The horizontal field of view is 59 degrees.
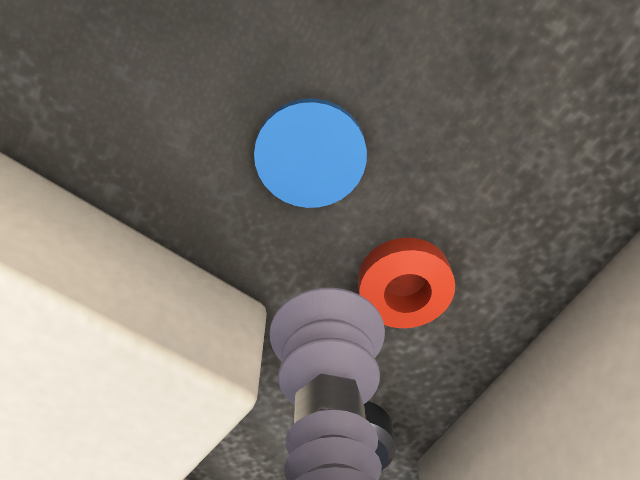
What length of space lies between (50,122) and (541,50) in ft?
0.585

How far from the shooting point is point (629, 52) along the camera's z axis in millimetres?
198

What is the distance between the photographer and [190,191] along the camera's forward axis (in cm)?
22.4

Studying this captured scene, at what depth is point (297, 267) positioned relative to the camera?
9.55 inches

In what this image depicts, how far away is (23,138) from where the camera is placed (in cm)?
21.2

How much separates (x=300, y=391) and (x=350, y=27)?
0.440 feet

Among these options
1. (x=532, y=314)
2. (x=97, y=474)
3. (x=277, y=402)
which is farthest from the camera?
(x=277, y=402)

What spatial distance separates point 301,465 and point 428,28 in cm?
15.5

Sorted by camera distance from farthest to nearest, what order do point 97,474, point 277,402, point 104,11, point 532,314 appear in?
point 277,402, point 532,314, point 97,474, point 104,11

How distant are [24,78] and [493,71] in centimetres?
16.6

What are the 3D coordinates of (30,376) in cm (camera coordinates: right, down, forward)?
(-9.8, 4.6, 19.2)

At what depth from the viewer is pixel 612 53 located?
19.8cm

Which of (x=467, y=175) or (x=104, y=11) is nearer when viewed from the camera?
(x=104, y=11)

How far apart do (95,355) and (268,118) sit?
0.101 metres

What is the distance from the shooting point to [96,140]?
21.3cm

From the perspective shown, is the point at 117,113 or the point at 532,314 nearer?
the point at 117,113

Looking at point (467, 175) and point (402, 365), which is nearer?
point (467, 175)

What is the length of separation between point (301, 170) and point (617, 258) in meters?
0.137

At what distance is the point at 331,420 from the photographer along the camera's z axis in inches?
3.70

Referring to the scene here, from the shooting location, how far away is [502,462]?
24.5cm

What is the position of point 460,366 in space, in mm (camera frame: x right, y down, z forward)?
(68, 61, 273)

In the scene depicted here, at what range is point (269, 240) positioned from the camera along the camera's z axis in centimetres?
23.6

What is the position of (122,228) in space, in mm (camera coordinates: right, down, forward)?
(-78, -5, 224)
